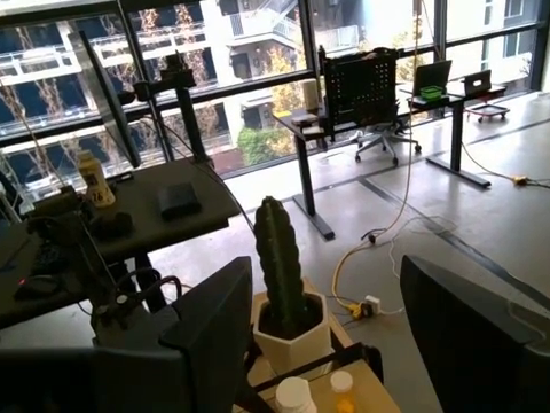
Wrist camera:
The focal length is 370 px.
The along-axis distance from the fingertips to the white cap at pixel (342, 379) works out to 26 cm.
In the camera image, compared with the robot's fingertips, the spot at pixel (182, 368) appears lower.
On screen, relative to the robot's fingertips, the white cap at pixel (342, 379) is lower.
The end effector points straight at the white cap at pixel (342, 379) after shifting 4 cm to the right and 30 cm down.
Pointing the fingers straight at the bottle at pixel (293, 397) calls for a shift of 2 cm to the left and 29 cm down.
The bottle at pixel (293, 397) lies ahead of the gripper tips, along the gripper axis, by 22 cm.
